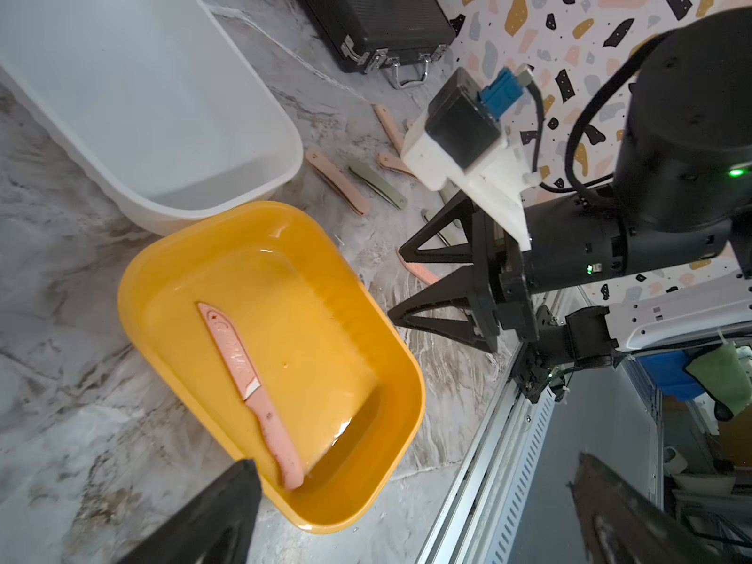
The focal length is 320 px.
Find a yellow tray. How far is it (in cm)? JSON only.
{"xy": [257, 261], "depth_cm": 31.1}
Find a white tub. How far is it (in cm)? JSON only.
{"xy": [135, 79], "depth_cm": 28.9}
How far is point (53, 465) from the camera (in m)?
0.20
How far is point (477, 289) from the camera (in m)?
0.19
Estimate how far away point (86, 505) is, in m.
0.20
